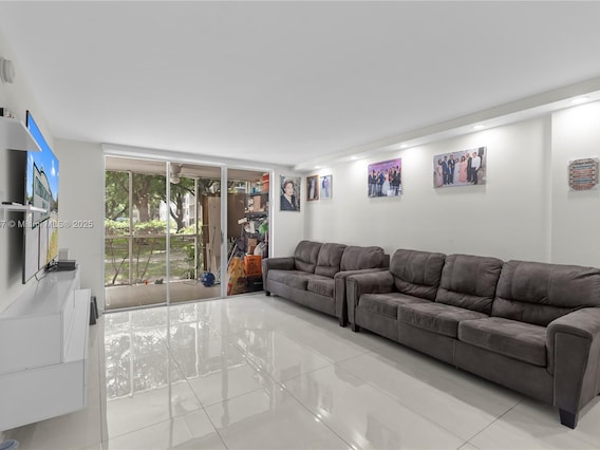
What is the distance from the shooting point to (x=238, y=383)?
8.90ft

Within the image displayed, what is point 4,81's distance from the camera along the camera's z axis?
1937mm

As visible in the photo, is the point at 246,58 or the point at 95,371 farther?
the point at 95,371

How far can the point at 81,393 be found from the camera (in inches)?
77.0

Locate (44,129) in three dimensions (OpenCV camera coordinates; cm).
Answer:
(-284, -106, 353)

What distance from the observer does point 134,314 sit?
475 cm

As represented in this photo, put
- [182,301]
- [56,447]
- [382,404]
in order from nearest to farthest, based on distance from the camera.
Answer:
1. [56,447]
2. [382,404]
3. [182,301]

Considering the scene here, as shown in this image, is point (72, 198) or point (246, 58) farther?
point (72, 198)

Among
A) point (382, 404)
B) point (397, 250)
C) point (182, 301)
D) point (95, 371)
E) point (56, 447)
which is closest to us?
point (56, 447)

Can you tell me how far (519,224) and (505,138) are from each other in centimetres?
95

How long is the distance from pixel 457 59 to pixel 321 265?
3.83m

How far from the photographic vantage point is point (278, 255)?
6370 mm

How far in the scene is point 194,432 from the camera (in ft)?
6.86

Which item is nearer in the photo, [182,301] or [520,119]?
[520,119]

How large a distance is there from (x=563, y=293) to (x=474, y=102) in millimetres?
1895

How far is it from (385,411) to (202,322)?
283 centimetres

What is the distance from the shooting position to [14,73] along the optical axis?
204 cm

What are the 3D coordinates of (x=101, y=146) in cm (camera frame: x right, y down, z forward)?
(-286, -114, 459)

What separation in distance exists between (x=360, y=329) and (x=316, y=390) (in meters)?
1.57

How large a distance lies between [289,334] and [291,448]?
199 centimetres

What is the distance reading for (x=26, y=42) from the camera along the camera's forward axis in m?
2.06

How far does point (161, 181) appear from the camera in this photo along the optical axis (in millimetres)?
5680

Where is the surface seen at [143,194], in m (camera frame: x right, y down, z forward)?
(-2.81, -0.54, 5.68)
